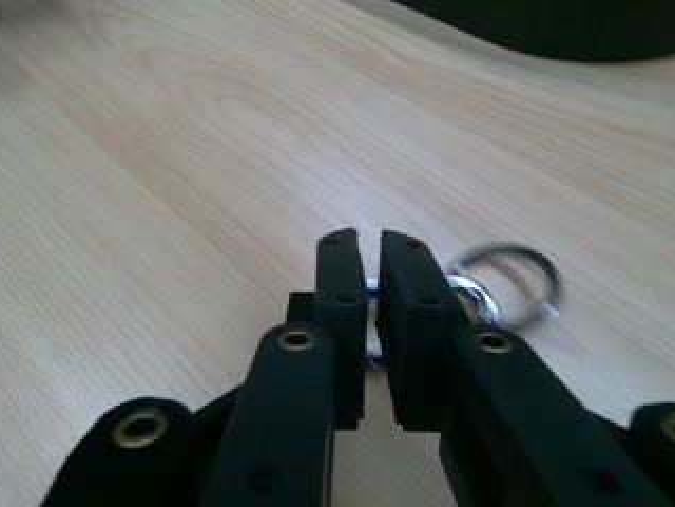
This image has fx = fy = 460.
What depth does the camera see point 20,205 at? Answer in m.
0.156
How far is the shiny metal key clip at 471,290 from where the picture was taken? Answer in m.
0.129
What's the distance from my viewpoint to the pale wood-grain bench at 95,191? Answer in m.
0.158
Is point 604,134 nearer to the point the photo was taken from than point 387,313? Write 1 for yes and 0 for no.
0
